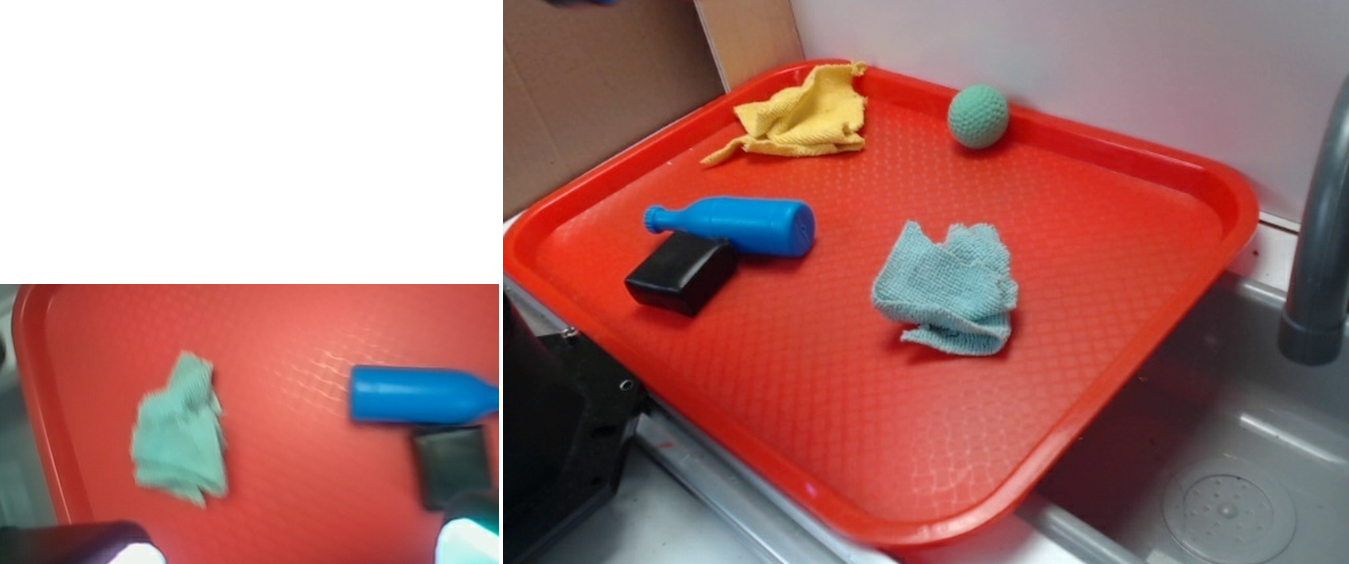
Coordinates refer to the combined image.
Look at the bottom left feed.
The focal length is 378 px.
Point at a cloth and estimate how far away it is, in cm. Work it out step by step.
Location: (180, 433)
Edge pixels: (172, 370), (181, 499)
Span in the image = sqrt((181 - 172)^2 + (499 - 370)^2) = 129 px
Physical span: about 8.6 cm
Distance = focal length * physical span / span in the image = 378 * 8.6 / 129 = 25.2 cm
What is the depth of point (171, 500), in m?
0.252
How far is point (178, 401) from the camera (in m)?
0.231
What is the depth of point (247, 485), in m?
0.248
